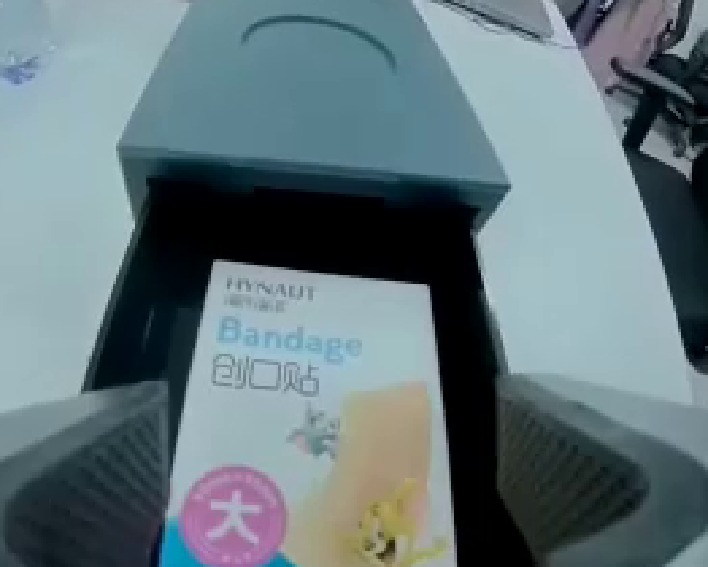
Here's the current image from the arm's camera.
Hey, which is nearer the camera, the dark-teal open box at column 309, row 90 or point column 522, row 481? point column 522, row 481
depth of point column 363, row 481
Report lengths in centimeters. 13.2 cm
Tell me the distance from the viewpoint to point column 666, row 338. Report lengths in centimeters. 22.6 cm
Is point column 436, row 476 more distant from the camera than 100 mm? yes
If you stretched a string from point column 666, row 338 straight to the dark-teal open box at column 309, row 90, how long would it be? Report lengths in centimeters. 25.6 cm
